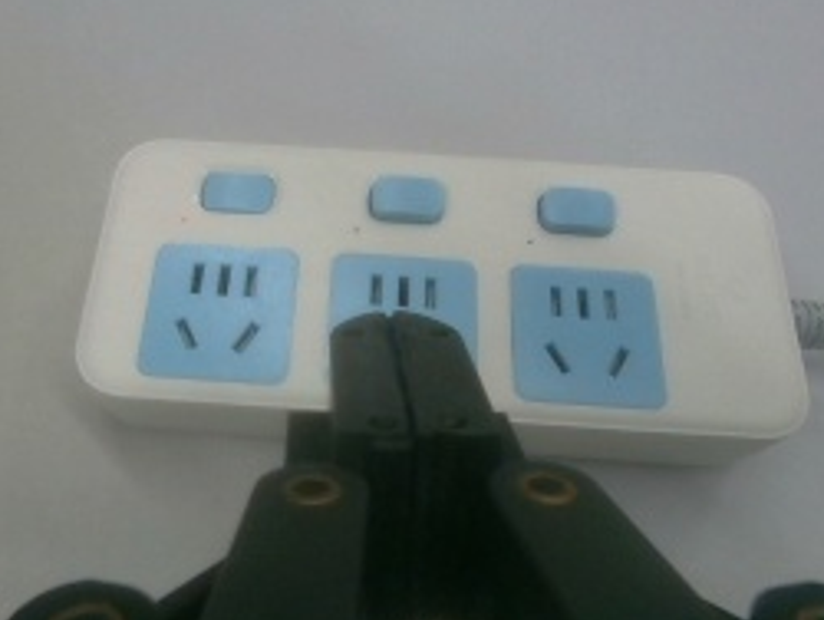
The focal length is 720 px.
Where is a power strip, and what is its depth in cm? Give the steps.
Pixel: (601, 268)
Edge pixels: (94, 276), (791, 326)
Size in pixels = sqrt((791 - 94)^2 + (326 - 276)^2) = 699 px
Actual size ≈ 16.4 cm
Depth = focal length * actual size / size in pixels = 720 * 16.4 / 699 = 16.9 cm
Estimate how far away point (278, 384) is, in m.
0.159
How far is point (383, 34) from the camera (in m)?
0.238
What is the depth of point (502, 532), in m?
0.070
